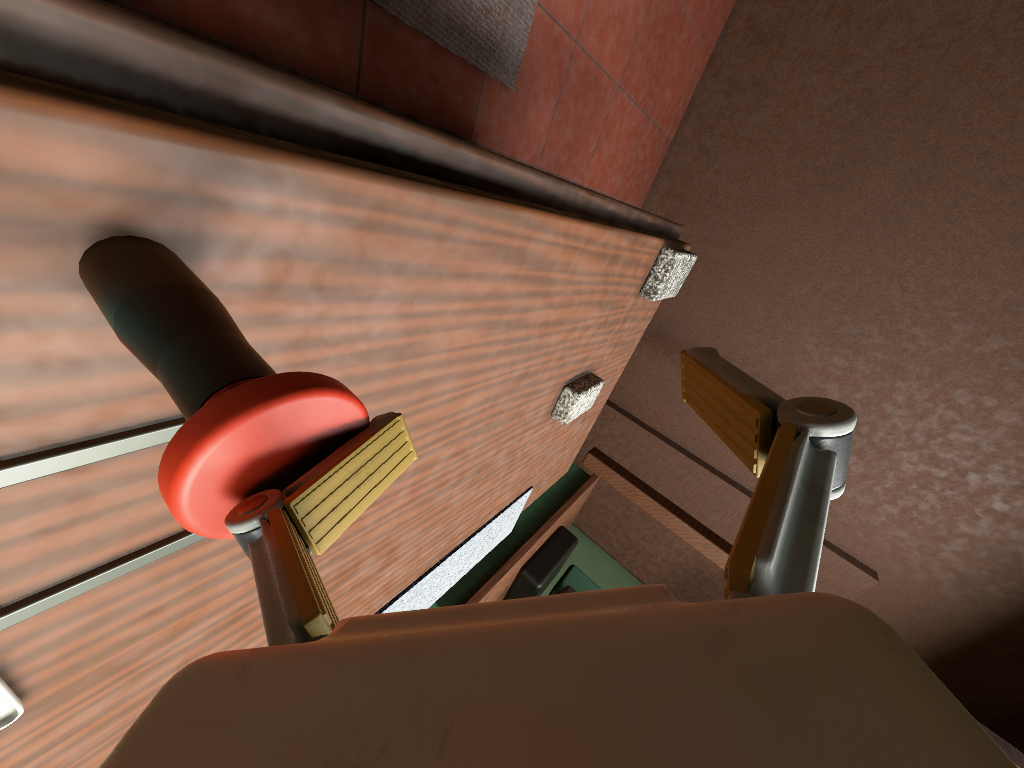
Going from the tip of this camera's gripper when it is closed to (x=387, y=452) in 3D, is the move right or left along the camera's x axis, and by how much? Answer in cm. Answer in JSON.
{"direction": "left", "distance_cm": 6.0}

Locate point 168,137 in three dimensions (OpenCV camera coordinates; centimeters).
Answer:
(-17.7, -12.7, 19.0)

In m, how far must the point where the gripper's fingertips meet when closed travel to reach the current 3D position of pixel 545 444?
0.93

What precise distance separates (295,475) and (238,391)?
0.04 m

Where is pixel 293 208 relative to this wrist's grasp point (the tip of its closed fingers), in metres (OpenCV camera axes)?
(-0.156, -0.129, 0.078)

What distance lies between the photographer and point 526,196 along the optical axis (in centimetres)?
50.2

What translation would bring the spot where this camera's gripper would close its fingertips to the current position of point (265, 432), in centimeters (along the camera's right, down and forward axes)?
(-8.7, 0.6, -5.3)

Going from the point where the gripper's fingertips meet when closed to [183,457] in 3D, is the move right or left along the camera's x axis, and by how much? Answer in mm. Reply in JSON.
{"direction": "left", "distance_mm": 103}

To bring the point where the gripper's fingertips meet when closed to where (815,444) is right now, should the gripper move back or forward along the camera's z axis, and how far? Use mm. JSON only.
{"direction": "back", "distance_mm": 74}

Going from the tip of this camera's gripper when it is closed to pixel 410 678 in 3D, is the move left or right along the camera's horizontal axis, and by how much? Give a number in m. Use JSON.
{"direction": "left", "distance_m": 0.019}

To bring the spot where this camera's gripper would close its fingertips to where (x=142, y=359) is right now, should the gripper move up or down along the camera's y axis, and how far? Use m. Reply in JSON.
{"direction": "up", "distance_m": 0.020}

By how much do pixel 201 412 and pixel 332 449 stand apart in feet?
0.15

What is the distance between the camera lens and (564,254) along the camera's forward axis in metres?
0.56

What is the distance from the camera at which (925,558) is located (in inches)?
90.87

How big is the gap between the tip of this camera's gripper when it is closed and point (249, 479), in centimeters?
10.9

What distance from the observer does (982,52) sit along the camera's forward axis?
1751mm

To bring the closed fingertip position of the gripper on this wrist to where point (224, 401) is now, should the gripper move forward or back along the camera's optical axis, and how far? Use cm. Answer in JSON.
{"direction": "back", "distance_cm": 5.8}

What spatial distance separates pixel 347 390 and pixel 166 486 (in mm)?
58

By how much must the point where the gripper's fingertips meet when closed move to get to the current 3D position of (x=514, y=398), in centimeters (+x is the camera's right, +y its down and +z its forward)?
(-0.2, 1.9, 54.7)

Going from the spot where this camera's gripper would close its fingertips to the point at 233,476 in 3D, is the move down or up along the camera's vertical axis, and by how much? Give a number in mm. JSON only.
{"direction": "down", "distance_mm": 21}
